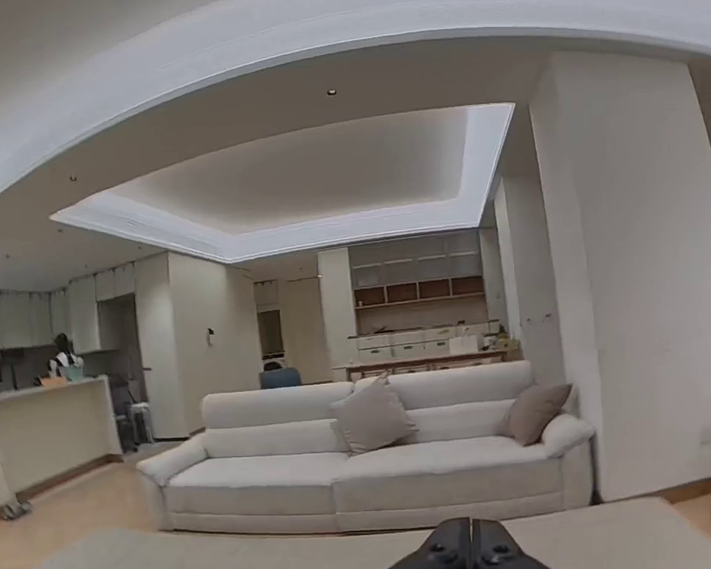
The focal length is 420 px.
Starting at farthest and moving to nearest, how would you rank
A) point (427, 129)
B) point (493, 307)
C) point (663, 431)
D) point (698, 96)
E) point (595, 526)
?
point (493, 307), point (427, 129), point (698, 96), point (663, 431), point (595, 526)

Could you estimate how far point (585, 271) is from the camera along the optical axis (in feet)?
5.446

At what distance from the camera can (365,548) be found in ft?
3.224

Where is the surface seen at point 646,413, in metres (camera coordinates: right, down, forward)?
(1.304, 0.566, 1.502)

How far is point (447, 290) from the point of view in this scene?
5542 millimetres

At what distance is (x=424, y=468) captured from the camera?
1865 millimetres

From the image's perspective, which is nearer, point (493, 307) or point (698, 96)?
point (698, 96)

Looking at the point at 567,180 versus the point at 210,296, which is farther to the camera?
the point at 210,296

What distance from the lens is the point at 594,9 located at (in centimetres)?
162.3

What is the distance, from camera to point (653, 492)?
1447 mm

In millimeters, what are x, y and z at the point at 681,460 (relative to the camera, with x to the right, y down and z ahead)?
(1525, 816, 1427)

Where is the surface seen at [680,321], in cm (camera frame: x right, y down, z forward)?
(147.3, 12.8, 150.3)

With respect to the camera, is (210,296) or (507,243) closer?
(507,243)

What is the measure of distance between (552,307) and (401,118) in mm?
2152

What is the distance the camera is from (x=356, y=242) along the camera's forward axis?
585.3 centimetres

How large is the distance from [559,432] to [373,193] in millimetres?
3777

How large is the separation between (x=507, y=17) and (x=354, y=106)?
1.021 m

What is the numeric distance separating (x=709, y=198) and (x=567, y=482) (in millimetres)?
1607

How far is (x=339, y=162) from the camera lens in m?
3.968

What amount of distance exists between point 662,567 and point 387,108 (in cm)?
256.6

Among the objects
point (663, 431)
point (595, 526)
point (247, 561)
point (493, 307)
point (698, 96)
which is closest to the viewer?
point (595, 526)

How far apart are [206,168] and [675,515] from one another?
4.038 meters

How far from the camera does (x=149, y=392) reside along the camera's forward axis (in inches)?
204.29
